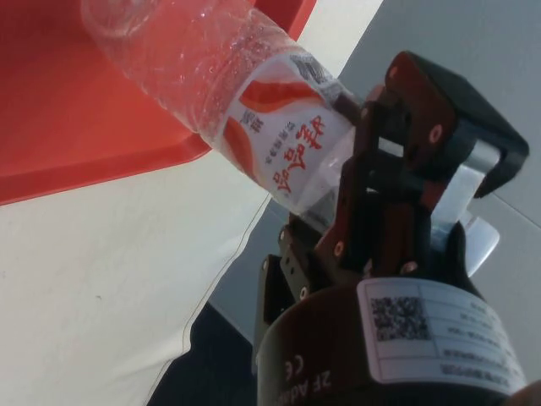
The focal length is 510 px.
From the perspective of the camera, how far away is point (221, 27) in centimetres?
22.2

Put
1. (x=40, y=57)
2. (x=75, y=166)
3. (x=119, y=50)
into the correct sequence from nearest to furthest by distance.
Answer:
(x=119, y=50), (x=40, y=57), (x=75, y=166)

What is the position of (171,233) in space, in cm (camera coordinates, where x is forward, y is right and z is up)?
(54.7, -10.7, -2.3)

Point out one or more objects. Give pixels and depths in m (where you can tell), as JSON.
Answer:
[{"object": "red-and-white label", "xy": [283, 135]}, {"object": "bottle", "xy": [211, 72]}, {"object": "red tray", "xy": [76, 119], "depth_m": 0.318}]

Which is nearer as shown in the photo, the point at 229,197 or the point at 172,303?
the point at 229,197

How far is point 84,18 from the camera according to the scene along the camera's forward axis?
0.864 ft

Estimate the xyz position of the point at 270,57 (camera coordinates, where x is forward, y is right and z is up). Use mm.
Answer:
(213, -1, 64)

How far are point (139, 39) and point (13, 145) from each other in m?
0.110

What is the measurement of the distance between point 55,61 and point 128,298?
0.351 m

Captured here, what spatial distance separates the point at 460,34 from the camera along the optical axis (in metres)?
0.935

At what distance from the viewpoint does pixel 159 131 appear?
39.6cm

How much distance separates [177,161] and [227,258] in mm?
354

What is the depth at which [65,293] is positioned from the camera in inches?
18.03

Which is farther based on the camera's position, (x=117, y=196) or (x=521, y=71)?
(x=521, y=71)

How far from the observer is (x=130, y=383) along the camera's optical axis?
0.810 metres

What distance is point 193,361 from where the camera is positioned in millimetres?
1068

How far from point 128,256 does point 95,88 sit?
0.752 ft

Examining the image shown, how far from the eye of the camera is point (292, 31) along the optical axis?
396 millimetres
